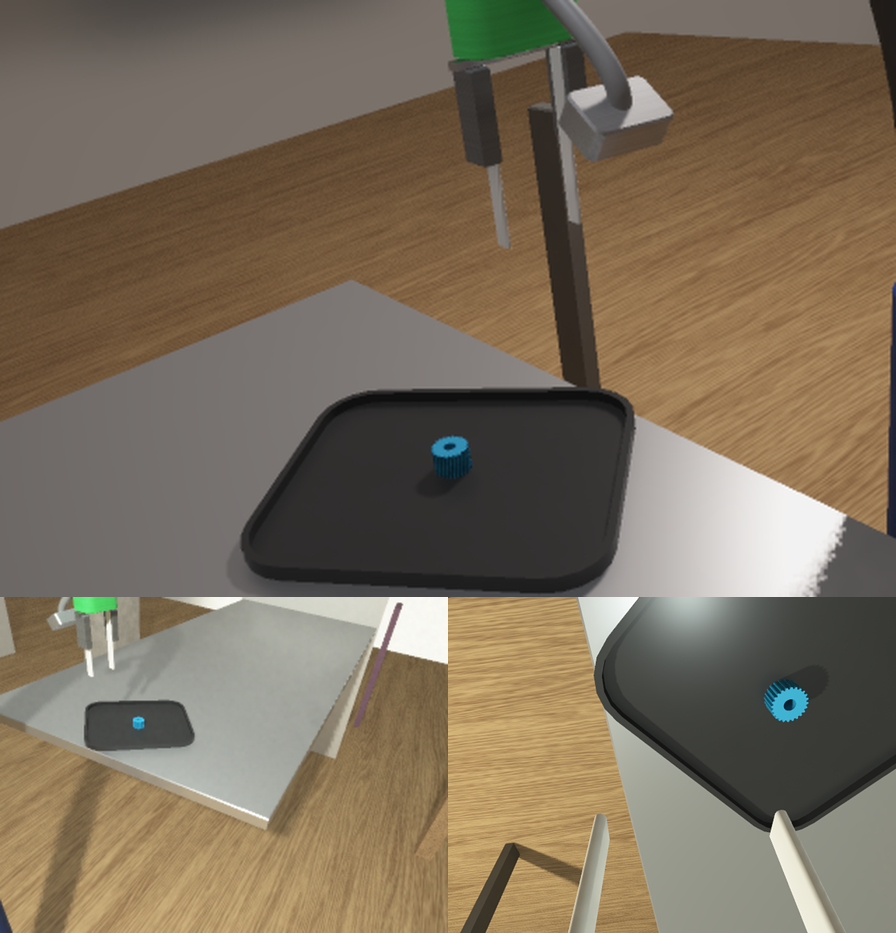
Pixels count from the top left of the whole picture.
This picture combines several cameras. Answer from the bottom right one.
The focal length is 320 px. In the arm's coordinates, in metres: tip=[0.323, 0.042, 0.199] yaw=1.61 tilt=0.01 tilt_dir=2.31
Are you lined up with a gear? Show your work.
Gear: at (782, 695)
Where the gripper would land: (669, 674)
Error right in the picture ≈ 0.082 m
Error up in the picture ≈ -0.010 m
Picture right, in the arm's axes = (cos(yaw), sin(yaw)) = (cos(1.61), sin(1.61)) = (-0.039, 0.999)
Picture up, in the arm's axes = (-sin(yaw), cos(yaw)) = (-0.999, -0.039)
Move = error right × picture right + error up × picture up = 0.082 × (-0.039, 0.999) + (-0.010) × (-0.999, -0.039) = (0.007, 0.082) m
Goal = tip + move = (0.323, 0.042) + (0.007, 0.082) = (0.330, 0.124) m
Distance to move = √(0.007² + 0.082²) = 0.082 m
Lined up (within 0.02 m)? 0.082 ≥ 0.02, so no
